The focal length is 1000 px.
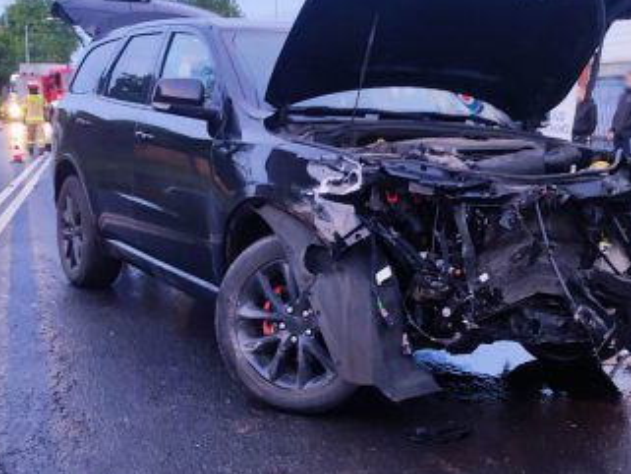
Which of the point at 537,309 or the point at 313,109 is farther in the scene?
the point at 313,109

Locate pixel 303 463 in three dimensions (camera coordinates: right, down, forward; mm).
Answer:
(-51, 956, 4183)

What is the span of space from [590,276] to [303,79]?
1788 millimetres

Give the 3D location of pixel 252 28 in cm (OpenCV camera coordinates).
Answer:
(-36, -119, 588)

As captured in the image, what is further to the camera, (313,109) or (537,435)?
(313,109)

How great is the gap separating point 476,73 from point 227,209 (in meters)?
1.83

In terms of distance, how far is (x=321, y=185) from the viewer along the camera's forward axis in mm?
4285

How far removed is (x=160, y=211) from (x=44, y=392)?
4.37 ft

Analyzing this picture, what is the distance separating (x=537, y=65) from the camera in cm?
597

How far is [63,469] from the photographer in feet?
13.5

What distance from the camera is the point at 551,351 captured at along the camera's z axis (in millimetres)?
5265

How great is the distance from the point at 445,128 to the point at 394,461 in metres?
2.09

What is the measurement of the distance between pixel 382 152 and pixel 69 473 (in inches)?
77.6

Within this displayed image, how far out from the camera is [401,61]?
222 inches

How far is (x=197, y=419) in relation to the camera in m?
4.76

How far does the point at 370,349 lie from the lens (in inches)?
166

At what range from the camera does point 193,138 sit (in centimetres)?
556

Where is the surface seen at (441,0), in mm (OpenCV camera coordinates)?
(651, -1212, 5203)

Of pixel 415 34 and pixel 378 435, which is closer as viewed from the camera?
pixel 378 435

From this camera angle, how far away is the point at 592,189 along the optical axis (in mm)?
4574

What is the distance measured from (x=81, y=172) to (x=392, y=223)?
12.2ft
